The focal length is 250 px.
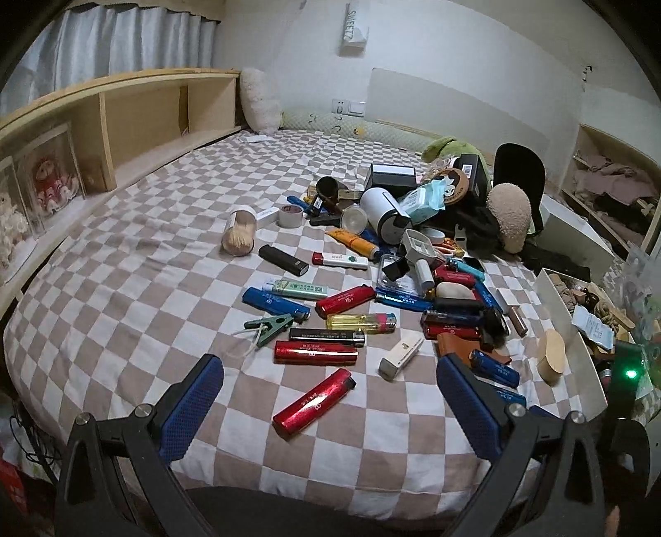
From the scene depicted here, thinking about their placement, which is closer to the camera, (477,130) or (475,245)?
(475,245)

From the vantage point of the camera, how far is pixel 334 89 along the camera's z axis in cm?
101.9

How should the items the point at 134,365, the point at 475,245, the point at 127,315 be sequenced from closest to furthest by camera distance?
the point at 134,365 < the point at 127,315 < the point at 475,245

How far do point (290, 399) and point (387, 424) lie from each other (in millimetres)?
87

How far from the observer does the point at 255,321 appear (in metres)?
0.253

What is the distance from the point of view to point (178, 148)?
25.76 inches

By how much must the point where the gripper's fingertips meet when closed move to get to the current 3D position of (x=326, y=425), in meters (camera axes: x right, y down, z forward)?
(-0.001, 0.083, 0.058)

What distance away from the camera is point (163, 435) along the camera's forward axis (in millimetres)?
57

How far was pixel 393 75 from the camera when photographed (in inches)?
36.57

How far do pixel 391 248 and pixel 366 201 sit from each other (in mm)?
111

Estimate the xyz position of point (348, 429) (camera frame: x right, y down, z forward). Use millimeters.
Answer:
(17, 122, 187)

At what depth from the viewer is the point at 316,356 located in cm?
23.5

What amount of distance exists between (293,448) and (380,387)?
0.322 feet

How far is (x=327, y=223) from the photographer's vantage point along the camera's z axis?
0.461 m

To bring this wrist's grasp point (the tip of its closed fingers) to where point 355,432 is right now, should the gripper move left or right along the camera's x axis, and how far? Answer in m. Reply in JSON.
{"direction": "right", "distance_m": 0.023}

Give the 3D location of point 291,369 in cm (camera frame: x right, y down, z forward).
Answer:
(-3.4, 8.1, 22.7)

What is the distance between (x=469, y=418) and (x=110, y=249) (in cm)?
46.6

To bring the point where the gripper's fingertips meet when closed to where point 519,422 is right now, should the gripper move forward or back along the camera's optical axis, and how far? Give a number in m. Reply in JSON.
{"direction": "back", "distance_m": 0.076}

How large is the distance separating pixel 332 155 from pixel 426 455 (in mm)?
892

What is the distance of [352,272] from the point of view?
1.188 ft

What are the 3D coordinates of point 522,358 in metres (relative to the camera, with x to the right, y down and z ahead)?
(0.262, 0.101, 0.256)

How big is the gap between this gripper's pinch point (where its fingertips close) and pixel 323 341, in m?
0.126

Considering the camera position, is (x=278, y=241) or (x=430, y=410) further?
(x=278, y=241)

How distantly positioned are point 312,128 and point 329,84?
292mm

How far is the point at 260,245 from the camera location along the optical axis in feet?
1.250

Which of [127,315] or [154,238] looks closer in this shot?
[127,315]

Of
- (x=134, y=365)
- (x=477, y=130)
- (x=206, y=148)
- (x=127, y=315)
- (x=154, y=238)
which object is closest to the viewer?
(x=134, y=365)
